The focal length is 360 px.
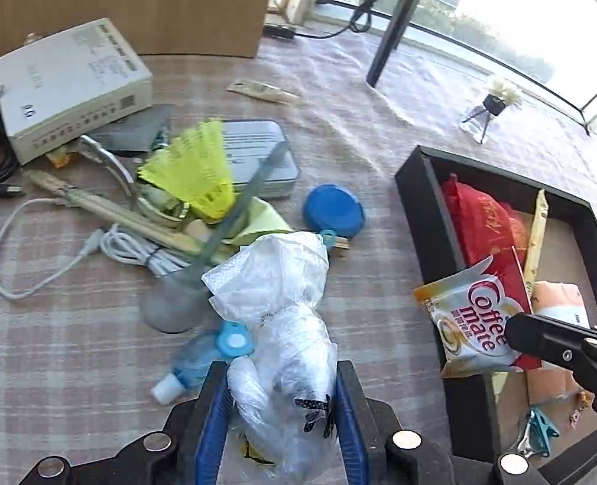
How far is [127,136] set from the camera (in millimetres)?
243

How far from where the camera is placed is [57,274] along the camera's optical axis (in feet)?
0.67

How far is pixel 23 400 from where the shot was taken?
0.523 feet

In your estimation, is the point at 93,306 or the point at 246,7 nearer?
the point at 93,306

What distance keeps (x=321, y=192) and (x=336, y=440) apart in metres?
0.21

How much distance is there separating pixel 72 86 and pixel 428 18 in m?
0.57

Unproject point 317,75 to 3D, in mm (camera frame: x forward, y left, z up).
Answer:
(392, -24, 196)

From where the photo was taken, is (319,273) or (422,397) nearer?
(319,273)

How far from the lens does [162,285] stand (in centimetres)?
19.5

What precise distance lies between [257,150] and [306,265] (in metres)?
0.18

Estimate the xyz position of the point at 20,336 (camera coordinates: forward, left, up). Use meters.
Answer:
(0.177, 0.178, -0.056)

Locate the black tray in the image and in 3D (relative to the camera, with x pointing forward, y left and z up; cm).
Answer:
(425,207), at (29.4, -10.7, 3.1)

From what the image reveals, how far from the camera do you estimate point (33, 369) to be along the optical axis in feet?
0.56

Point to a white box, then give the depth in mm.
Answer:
[73,89], 219 mm

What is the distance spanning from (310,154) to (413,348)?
18.8 centimetres

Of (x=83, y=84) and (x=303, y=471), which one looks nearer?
(x=303, y=471)

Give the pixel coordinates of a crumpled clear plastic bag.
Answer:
(280, 325)

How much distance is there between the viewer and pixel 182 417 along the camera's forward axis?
3.29 inches

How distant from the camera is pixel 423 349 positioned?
0.861 ft

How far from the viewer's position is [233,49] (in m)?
0.36
